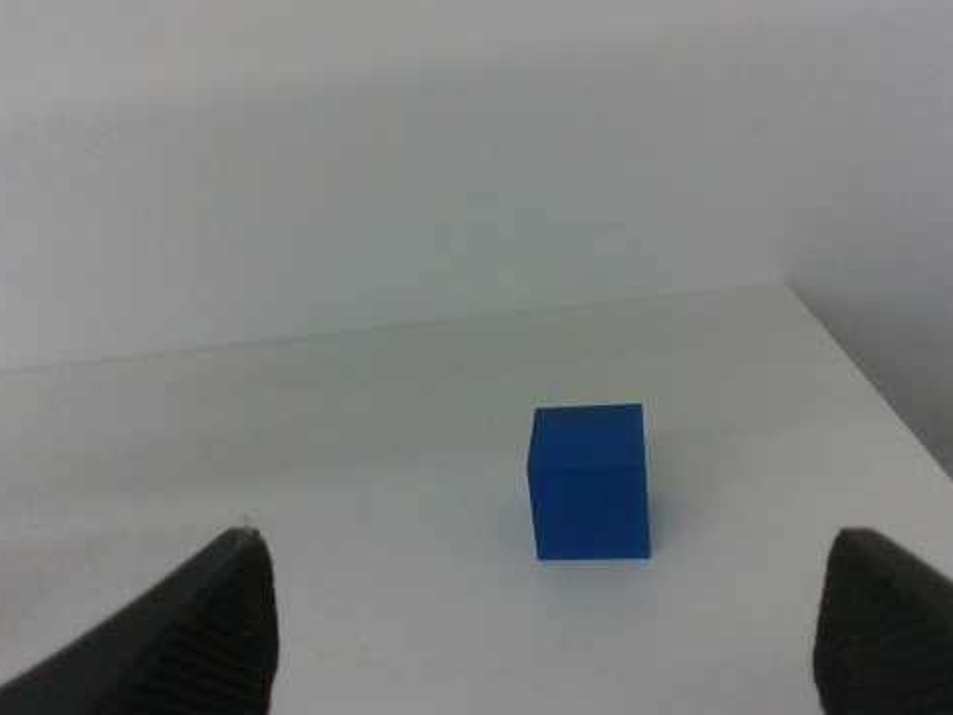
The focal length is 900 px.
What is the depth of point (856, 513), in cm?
40.1
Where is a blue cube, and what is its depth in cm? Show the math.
Location: (588, 479)
Endpoints: (584, 408), (591, 558)
Size in pixels = sqrt((591 - 584)**2 + (558 - 408)**2) = 150 px
Actual size ~ 6.6 cm
Distance from the camera = focal length * actual size / size in pixels = 900 * 6.6 / 150 = 39.6 cm
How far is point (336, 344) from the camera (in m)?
0.636
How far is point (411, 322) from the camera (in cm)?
64.5
